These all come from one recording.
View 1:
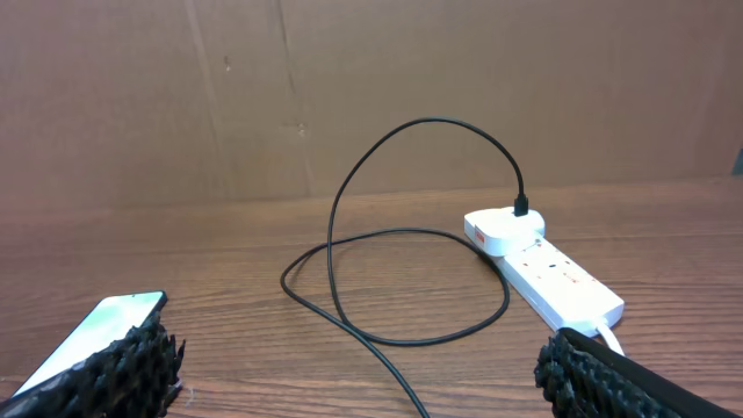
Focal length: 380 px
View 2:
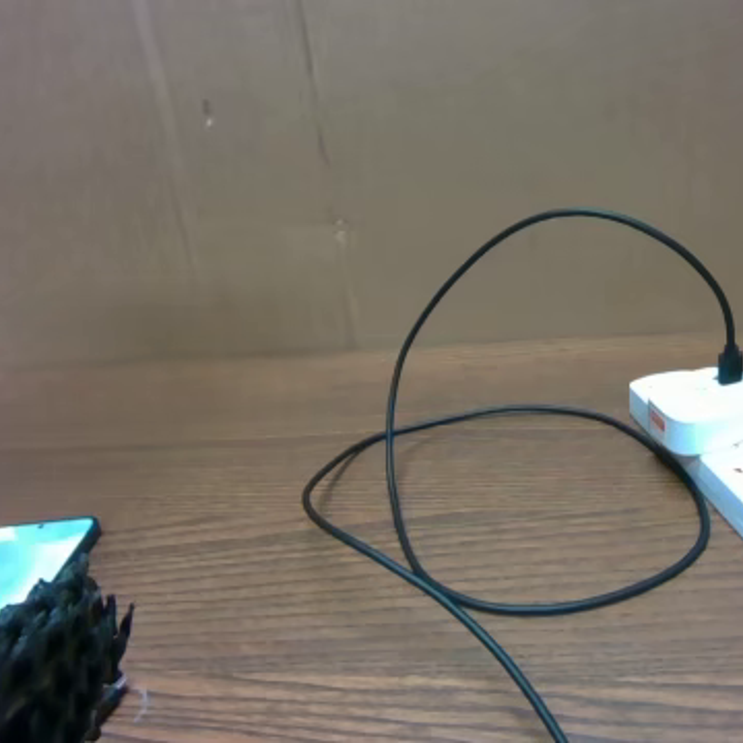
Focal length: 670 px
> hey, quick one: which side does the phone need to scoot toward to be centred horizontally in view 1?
right
